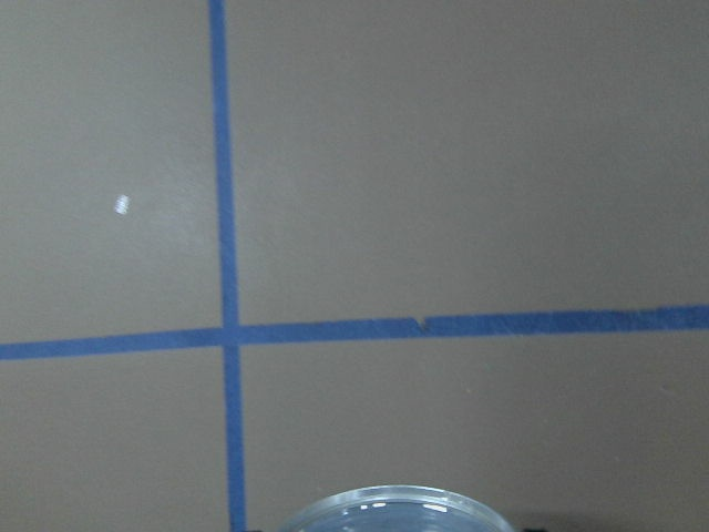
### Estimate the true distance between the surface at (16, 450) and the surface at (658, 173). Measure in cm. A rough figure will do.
38 cm

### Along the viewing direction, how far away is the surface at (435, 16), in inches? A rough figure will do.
10 in

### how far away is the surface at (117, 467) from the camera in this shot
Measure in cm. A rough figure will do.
29 cm

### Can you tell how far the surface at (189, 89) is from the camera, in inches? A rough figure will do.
12 in

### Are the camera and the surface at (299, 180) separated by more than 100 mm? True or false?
true

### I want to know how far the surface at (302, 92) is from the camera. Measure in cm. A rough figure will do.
28 cm

